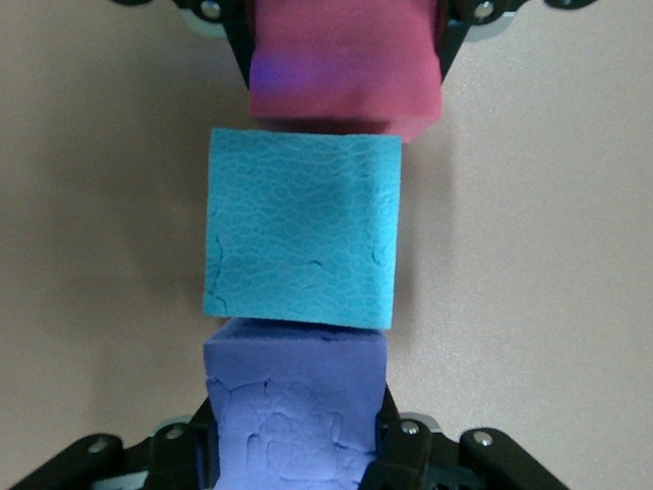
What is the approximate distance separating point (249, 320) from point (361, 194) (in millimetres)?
55

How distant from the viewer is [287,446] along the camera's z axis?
120 mm

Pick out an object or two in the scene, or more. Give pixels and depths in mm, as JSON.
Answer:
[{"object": "light blue block", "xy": [300, 240], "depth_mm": 120}, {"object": "purple block", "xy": [296, 408], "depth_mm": 119}]

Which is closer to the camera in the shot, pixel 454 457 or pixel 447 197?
pixel 454 457

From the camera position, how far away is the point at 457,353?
0.179 metres

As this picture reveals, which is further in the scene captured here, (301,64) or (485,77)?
(485,77)

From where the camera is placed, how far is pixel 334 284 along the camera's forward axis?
12.0cm

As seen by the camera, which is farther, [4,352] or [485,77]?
[4,352]

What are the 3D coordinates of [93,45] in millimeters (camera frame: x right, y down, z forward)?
(-112, -96, 186)

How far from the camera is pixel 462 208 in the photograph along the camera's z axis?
6.95 inches

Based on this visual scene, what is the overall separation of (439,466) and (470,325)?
0.086 m

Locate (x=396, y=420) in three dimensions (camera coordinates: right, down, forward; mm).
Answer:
(20, 52, 118)

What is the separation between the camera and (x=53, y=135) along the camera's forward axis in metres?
0.189

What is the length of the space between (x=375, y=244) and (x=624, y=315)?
0.435 feet

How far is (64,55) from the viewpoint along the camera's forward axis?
0.613 ft

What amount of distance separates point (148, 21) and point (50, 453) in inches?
8.47

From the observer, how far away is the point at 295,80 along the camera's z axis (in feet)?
0.391

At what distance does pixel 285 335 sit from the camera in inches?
4.77
